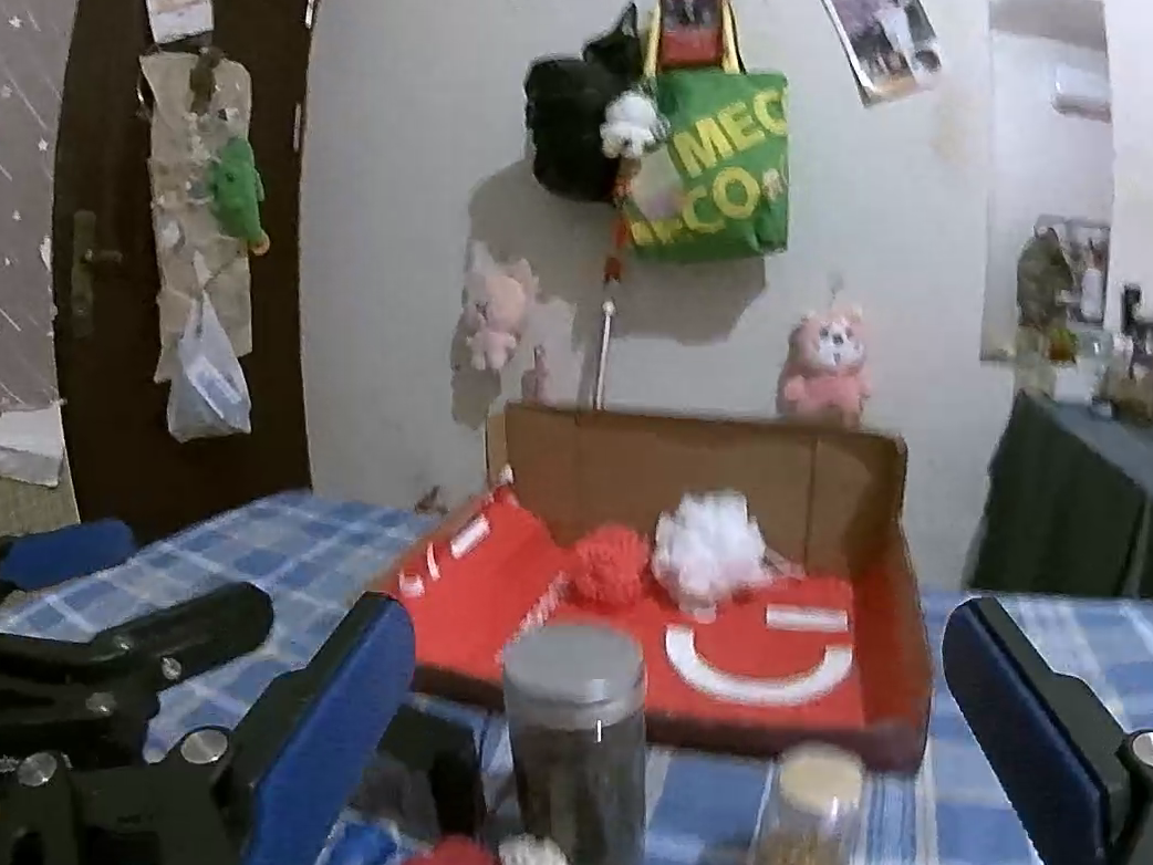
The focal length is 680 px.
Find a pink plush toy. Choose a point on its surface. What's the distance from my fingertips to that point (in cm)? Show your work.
Where the fingertips would meet: pixel (681, 599), depth ≈ 12.9 cm
Pink plush toy: pixel (824, 372), depth ≈ 137.9 cm
Forward = object depth - fingertip depth = 137.9 - 12.9 = 125.0 cm
Right of the fingertips ≈ 30.6 cm
Down from the fingertips ≈ -11.6 cm
Straight-line distance = √(forward² + right² + down²) = √(125.0² + 30.6² + (-11.6)²) = 129.2 cm
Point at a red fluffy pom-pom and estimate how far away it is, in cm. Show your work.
Position in the image: (610, 562)
Edge pixels: (571, 558), (644, 573)
Apparent span = √((644 - 571)² + (573 - 558)²) = 75 px
Physical span ≈ 6.0 cm
Distance from the camera = focal length × physical span / apparent span = 680 × 6.0 / 75 = 54.4 cm
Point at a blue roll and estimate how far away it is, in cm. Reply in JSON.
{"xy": [363, 851], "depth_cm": 24.9}
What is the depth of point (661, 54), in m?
1.28
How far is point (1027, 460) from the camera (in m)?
1.24
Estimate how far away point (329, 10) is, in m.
1.53
